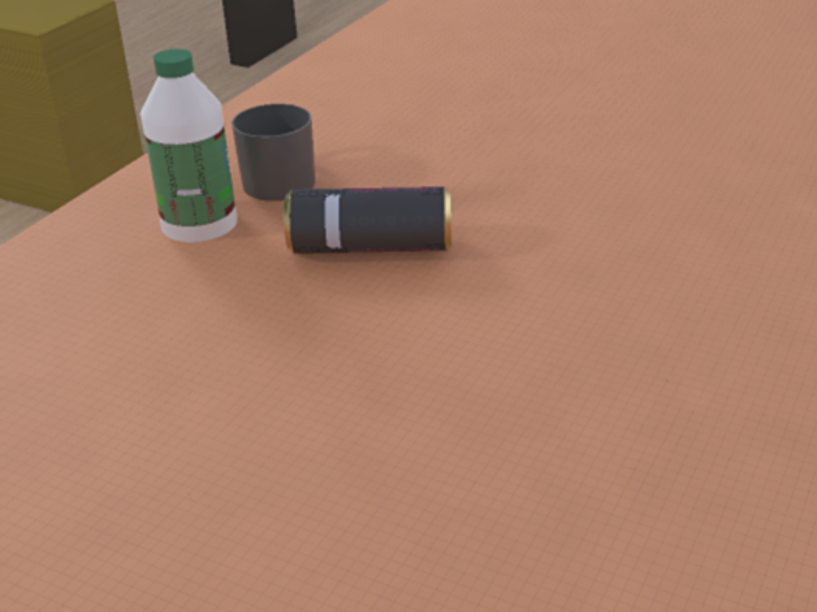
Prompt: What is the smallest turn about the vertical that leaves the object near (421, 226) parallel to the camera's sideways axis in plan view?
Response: 1 degree.

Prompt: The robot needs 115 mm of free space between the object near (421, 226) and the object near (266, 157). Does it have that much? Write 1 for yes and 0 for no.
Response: 0

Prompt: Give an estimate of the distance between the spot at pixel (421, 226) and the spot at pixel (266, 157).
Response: 174 mm.

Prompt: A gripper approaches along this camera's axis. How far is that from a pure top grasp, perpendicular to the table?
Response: 56 degrees.

